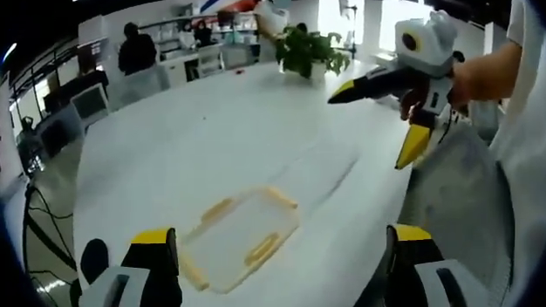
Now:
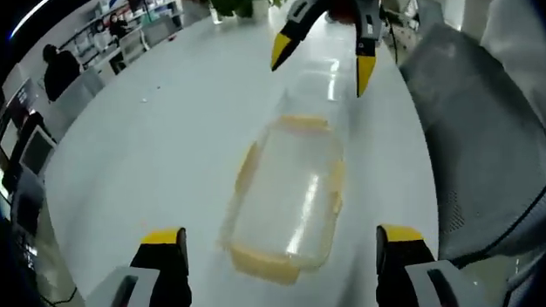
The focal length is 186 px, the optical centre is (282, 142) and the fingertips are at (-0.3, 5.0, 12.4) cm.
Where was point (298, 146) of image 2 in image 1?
[262, 215]
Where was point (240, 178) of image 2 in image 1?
[206, 216]
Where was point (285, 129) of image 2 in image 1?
[262, 197]
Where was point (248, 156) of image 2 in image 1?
[218, 205]
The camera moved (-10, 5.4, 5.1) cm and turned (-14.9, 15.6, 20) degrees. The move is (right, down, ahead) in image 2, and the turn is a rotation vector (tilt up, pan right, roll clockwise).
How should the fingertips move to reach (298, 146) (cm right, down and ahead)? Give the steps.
In image 1: (262, 215)
Lens distortion: small
Corrected for the turn = (262, 215) rotated by (14.9, -15.6, -20) degrees = (230, 177)
Parallax in x = 230 - 298 = -68 px
Pixels from centre = 230 - 282 = -52 px
Depth = (focal length * move right - pixels from centre * move ahead) / parallax = (186 * (-10) - (-52) * 5.1) / (-68) = (-1860 - (-265.2)) / (-68) = -1594.8 / (-68) = 23.5 cm
Right of the camera = (x - centre x) * depth / focal length = (298 - 282) * 23.5 / 186 = 2.0 cm
Down from the camera = (y - centre y) * depth / focal length = (146 - 142) * 23.5 / 186 = 0.5 cm
From the fingertips = (right, down, depth) - fingertips = (2.0, 0.5, 23.5) - (-0.3, 5.0, 12.4) = (2.3, -4.5, 11.1) cm
Would the fingertips close on that exact spot? no
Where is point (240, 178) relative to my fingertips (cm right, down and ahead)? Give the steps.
In image 1: (206, 216)
Lens distortion: too large to triangulate
Estimated depth ≈ 18.6 cm
Right of the camera = (x - centre x) * depth / focal length = (240 - 282) * 18.6 / 186 = -4.2 cm
Down from the camera = (y - centre y) * depth / focal length = (178 - 142) * 18.6 / 186 = 3.6 cm
From the fingertips = (right, down, depth) - fingertips = (-4.2, 3.6, 18.6) - (-0.3, 5.0, 12.4) = (-3.9, -1.4, 6.2) cm
Would the fingertips close on that exact spot? no
